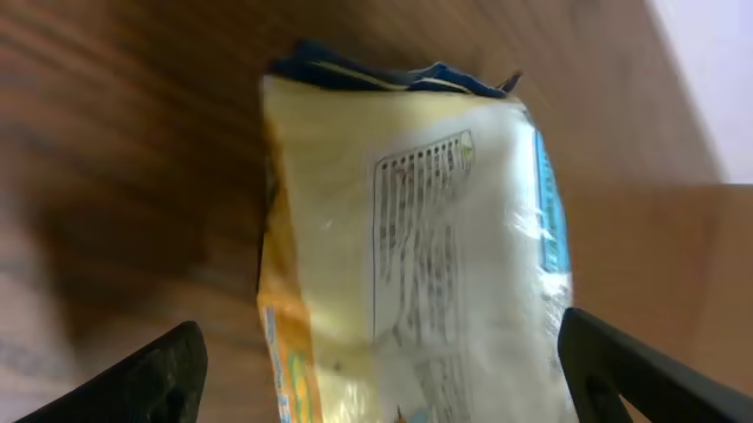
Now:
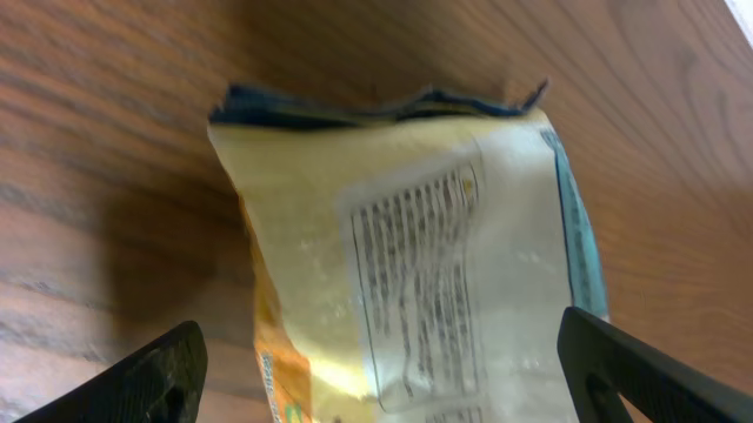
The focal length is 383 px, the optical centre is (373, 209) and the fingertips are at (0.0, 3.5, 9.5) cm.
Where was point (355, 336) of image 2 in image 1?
[362, 284]
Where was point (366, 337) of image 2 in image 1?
[371, 286]
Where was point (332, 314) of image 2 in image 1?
[344, 261]
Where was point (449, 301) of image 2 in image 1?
[440, 257]
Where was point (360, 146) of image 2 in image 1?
[385, 107]
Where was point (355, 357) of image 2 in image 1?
[359, 306]
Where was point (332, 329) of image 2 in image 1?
[343, 276]
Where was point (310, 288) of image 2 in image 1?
[329, 235]
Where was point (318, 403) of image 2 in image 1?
[320, 350]
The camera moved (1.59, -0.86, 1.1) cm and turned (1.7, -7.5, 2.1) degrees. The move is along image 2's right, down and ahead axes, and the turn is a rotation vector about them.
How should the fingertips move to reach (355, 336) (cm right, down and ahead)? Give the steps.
Match in image 1: (362, 284)
Lens distortion: small
Corrected for the turn = (362, 284) rotated by (-1.7, 7.5, -2.1) degrees = (415, 296)
Shift in x = 415 - 355 = 60 px
Pixels from centre = 415 - 373 = 42 px
Depth = (focal length * move right - pixels from centre * move ahead) / shift = (383 * 1.59 - 42 * 1.1) / 60 = (608.97 - 46.2) / 60 = 562.77 / 60 = 9.4 cm
Right of the camera = (x - centre x) * depth / focal length = (355 - 373) * 9.4 / 383 = -0.4 cm
Down from the camera = (y - centre y) * depth / focal length = (336 - 209) * 9.4 / 383 = 3.1 cm
From the fingertips = (right, down, depth) - fingertips = (-0.4, 3.1, 9.4) - (0.0, 3.5, 9.5) = (-0.4, -0.4, -0.1) cm
Between the fingers? yes
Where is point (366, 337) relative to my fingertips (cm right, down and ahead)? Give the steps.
Match in image 1: (371, 286)
Lens distortion: small
Corrected for the turn = (371, 286) rotated by (-1.7, 7.5, -2.1) degrees = (425, 298)
Shift in x = 425 - 366 = 59 px
Pixels from centre = 425 - 373 = 52 px
Depth = (focal length * move right - pixels from centre * move ahead) / shift = (383 * 1.59 - 52 * 1.1) / 59 = (608.97 - 57.2) / 59 = 551.77 / 59 = 9.4 cm
Right of the camera = (x - centre x) * depth / focal length = (366 - 373) * 9.4 / 383 = -0.2 cm
Down from the camera = (y - centre y) * depth / focal length = (337 - 209) * 9.4 / 383 = 3.1 cm
From the fingertips = (right, down, depth) - fingertips = (-0.2, 3.1, 9.4) - (0.0, 3.5, 9.5) = (-0.2, -0.4, -0.1) cm
Between the fingers? yes
